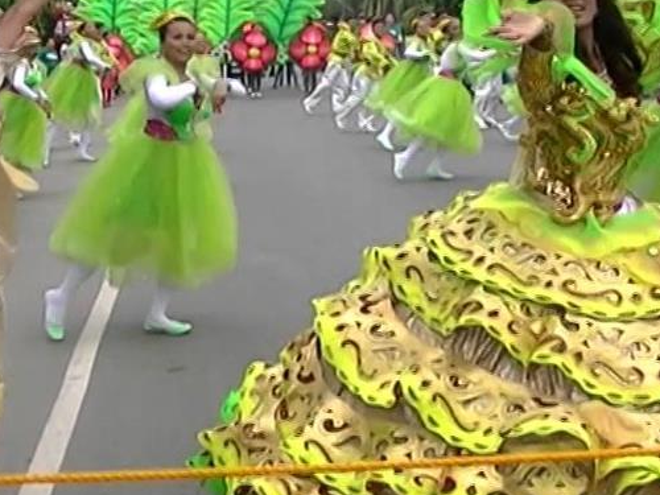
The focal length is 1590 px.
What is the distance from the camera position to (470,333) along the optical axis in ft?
14.1

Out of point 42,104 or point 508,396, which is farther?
point 42,104

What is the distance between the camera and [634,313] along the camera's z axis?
168 inches

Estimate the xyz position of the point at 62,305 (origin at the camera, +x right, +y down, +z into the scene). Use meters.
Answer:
(-1.37, 0.30, 8.14)

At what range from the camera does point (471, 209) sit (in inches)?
187

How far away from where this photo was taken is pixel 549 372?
13.6ft

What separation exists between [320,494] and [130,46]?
6196 mm

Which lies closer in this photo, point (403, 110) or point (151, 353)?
point (151, 353)

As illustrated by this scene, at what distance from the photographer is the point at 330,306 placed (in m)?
4.66

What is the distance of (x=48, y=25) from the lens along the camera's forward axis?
23.9m

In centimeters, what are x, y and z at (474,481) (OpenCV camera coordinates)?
(36, 59, 397)

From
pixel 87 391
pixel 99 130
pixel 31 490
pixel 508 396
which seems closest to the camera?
pixel 508 396

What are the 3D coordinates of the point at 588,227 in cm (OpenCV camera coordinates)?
(75, -6, 457)

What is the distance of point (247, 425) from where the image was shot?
4629 millimetres

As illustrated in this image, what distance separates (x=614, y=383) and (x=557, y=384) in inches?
5.9

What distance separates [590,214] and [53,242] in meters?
3.98

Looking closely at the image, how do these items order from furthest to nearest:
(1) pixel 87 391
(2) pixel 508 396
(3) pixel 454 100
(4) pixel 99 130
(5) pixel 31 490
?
(4) pixel 99 130
(3) pixel 454 100
(1) pixel 87 391
(5) pixel 31 490
(2) pixel 508 396

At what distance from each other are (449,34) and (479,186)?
4.31 metres

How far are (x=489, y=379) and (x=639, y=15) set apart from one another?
5.70 ft

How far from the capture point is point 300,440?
4313 mm

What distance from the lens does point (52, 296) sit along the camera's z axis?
8.18 meters

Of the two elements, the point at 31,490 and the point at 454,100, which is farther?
the point at 454,100

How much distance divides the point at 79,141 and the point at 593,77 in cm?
1390
